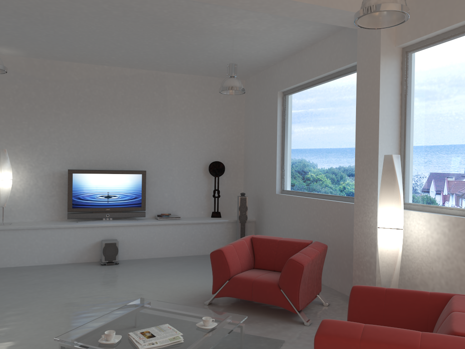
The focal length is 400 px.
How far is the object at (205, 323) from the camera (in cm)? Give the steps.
Edge pixels: (196, 324), (217, 324)
Actual size: about 17.3 cm
Size in the image = 217 - 196 = 21 px
Distance from the camera = focal length * actual size / size in the image = 400 * 17.3 / 21 = 329.5 cm
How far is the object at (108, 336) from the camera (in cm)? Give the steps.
Edge pixels: (99, 338), (121, 338)
Actual size: about 16.1 cm
Size in the image = 121 - 99 = 22 px
Distance from the camera = focal length * actual size / size in the image = 400 * 16.1 / 22 = 292.7 cm
